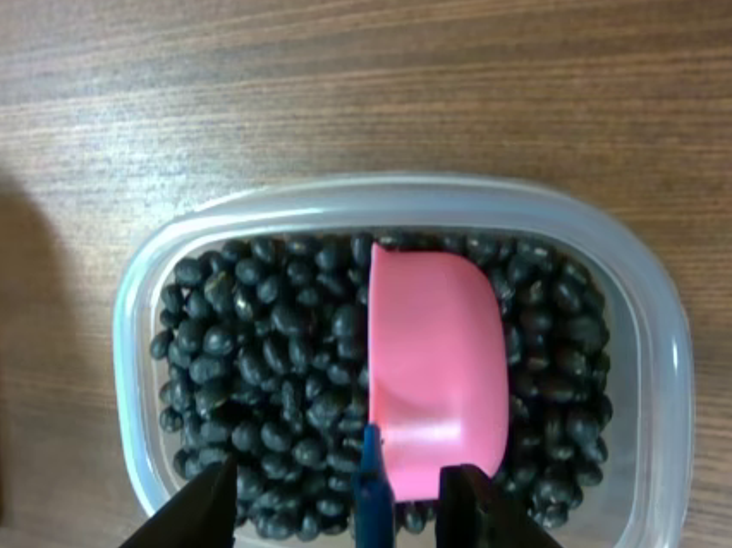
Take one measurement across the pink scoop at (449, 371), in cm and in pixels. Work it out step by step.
Actual span: about 3.6 cm
Edge pixels: (370, 374), (506, 370)
Span in the image = sqrt((506 - 370)^2 + (374 - 370)^2) = 136 px
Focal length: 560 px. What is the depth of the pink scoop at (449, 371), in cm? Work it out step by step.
Depth = focal length * actual span / span in the image = 560 * 3.6 / 136 = 14.8 cm
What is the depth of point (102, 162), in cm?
26.2
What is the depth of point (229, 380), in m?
0.17
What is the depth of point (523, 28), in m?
0.19
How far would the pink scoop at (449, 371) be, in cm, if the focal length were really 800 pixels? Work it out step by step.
Depth = focal length * actual span / span in the image = 800 * 3.6 / 136 = 21.2 cm
